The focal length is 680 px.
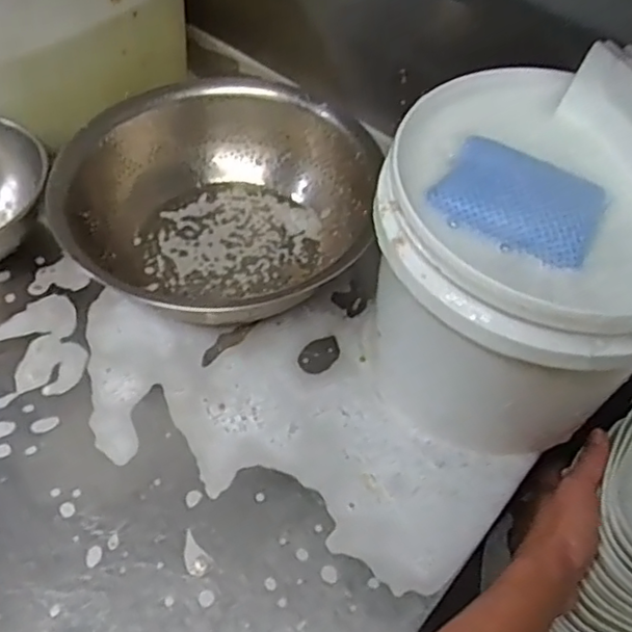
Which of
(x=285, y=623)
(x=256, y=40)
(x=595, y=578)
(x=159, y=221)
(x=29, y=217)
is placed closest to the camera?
(x=285, y=623)

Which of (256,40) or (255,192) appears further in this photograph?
(256,40)

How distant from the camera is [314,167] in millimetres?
637

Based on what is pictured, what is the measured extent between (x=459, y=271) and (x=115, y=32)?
44.6cm

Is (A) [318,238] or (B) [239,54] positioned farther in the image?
(B) [239,54]

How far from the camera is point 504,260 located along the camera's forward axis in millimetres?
406

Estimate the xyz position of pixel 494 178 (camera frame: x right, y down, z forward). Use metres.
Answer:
(0.108, -0.083, 0.410)

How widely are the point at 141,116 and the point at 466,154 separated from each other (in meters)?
0.32

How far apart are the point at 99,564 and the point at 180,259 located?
0.886ft

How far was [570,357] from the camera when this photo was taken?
1.221ft

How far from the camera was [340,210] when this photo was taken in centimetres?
62.4

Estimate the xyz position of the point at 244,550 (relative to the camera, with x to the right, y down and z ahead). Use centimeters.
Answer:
(-4.9, 16.3, 47.0)

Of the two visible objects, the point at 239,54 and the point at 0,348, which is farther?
the point at 239,54

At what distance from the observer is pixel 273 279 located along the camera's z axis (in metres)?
0.60

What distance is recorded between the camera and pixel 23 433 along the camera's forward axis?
0.51m

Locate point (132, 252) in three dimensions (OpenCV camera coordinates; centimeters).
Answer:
(-16.5, -5.8, 60.9)

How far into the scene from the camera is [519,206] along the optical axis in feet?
1.30

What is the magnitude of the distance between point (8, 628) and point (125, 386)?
18.5 cm

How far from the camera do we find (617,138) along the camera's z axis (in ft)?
1.50

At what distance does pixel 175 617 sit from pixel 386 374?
0.753 ft

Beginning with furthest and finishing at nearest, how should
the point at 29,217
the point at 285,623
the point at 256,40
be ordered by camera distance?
the point at 256,40, the point at 29,217, the point at 285,623

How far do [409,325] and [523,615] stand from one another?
0.669ft

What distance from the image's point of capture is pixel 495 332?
0.38m
